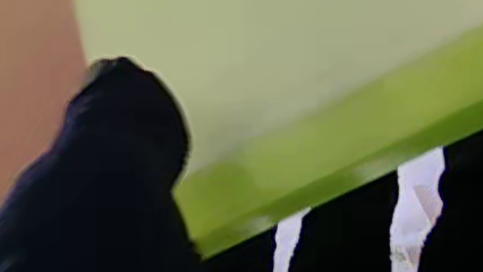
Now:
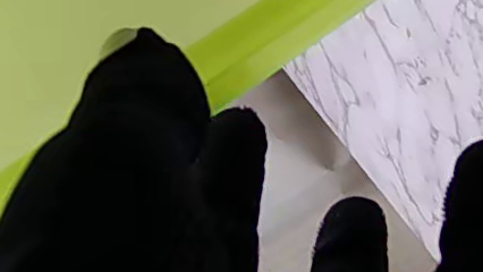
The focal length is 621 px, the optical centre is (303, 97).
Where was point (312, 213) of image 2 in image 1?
out of view
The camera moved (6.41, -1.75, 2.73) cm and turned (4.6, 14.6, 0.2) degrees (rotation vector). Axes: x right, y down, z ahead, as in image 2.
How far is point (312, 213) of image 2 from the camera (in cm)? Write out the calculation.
Same point in image 1: out of view, so can't triangulate
Estimated depth ≈ 69.4 cm
